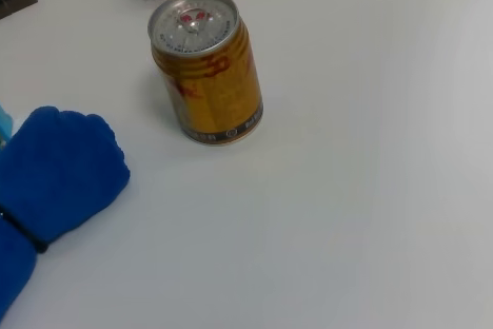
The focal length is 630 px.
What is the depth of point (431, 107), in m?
0.48
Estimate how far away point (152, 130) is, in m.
0.49
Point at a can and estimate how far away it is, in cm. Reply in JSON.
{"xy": [206, 69], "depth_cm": 40.8}
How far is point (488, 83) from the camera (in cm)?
48.7
